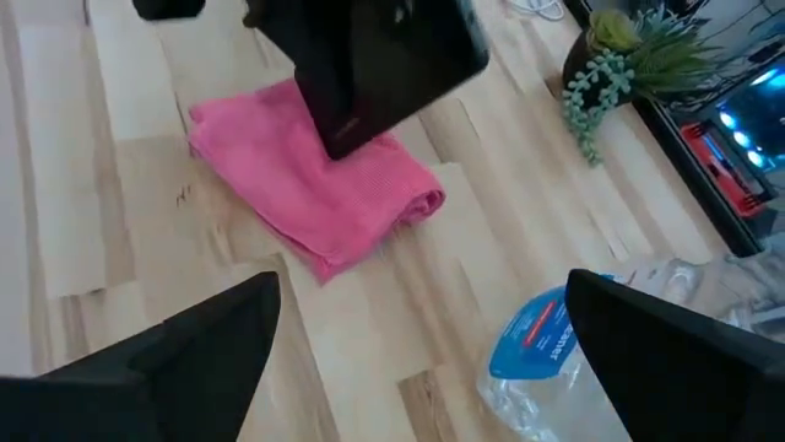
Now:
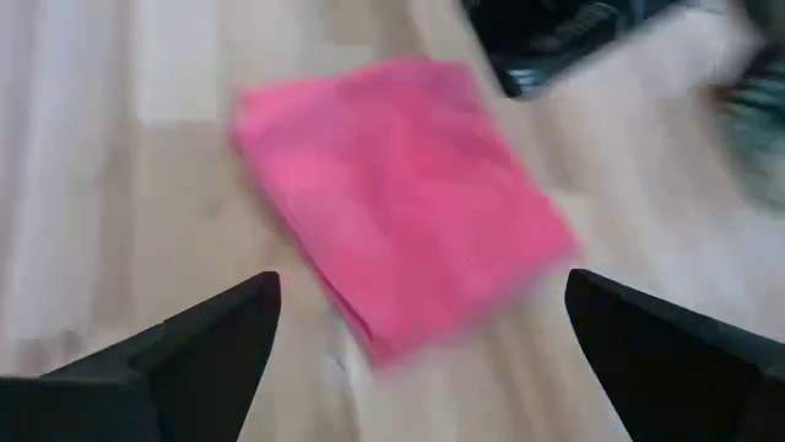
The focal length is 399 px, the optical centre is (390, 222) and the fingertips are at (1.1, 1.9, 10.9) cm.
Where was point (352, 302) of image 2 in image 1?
[296, 241]
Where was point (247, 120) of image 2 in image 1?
[200, 131]
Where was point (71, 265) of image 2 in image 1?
[85, 246]
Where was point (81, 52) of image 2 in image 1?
[60, 92]
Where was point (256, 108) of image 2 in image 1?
[205, 119]
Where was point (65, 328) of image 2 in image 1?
[91, 288]
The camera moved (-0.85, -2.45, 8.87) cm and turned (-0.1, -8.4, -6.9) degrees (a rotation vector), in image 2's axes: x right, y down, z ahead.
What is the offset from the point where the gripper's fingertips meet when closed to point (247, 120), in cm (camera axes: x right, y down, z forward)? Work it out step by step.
In image 1: (200, 131)
Lens distortion: small
Corrected for the turn = (200, 131) rotated by (0.1, 8.4, 6.9) degrees = (279, 118)
Shift in x = 279 − 247 = 32 px
Pixels from centre = 279 − 390 = -111 px
Depth = (focal length × move right − pixels from centre × move ahead) ÷ shift = (399 × (-0.85) − (-111) × 8.87) ÷ 32 = (-339.15 − (-984.57)) ÷ 32 = 645.42 ÷ 32 = 20.2 cm
Right of the camera = (x − centre x) × depth ÷ focal length = (247 − 390) × 20.2 ÷ 399 = -7.2 cm
Down from the camera = (y − centre y) × depth ÷ focal length = (120 − 222) × 20.2 ÷ 399 = -5.2 cm
From the fingertips = (right, down, depth) − fingertips = (-7.2, -5.2, 20.2) − (1.1, 1.9, 10.9) = (-8.3, -7.1, 9.3) cm
Is that point where the fingertips would close? no
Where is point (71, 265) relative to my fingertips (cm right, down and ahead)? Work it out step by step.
In image 1: (85, 246)
Lens distortion: small
Corrected for the turn = (85, 246) rotated by (0.1, 8.4, 6.9) degrees = (168, 213)
Shift in x = 168 − 71 = 97 px
Pixels from centre = 168 − 390 = -222 px
Depth = (focal length × move right − pixels from centre × move ahead) ÷ shift = (399 × (-0.85) − (-222) × 8.87) ÷ 97 = (-339.15 − (-1969.14)) ÷ 97 = 1629.99 ÷ 97 = 16.8 cm
Right of the camera ≈ -13.6 cm
Down from the camera ≈ 1.9 cm
From the fingertips = (right, down, depth) − fingertips = (-13.6, 1.9, 16.8) − (1.1, 1.9, 10.9) = (-14.7, 0.0, 5.9) cm
Is that point where the fingertips would close? no
